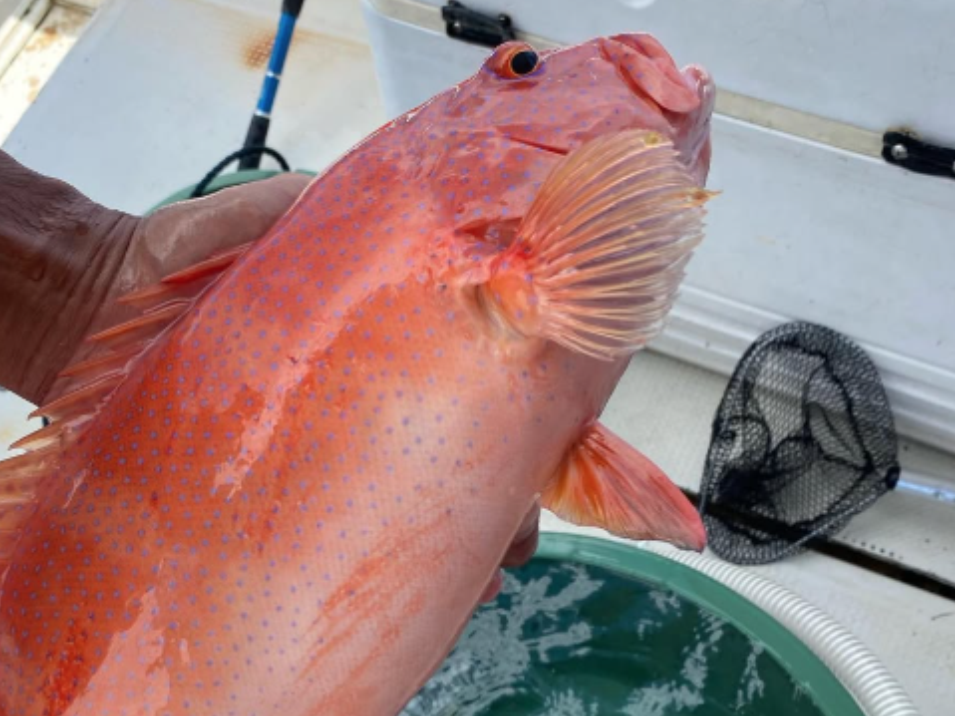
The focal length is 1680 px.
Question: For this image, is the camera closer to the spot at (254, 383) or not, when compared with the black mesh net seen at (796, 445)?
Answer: yes

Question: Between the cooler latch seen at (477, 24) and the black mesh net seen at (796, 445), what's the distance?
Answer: about 54.3 cm

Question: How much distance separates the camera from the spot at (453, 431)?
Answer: about 104.8 cm

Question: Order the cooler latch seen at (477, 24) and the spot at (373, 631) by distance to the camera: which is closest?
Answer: the spot at (373, 631)

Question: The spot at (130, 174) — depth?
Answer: about 226.5 cm

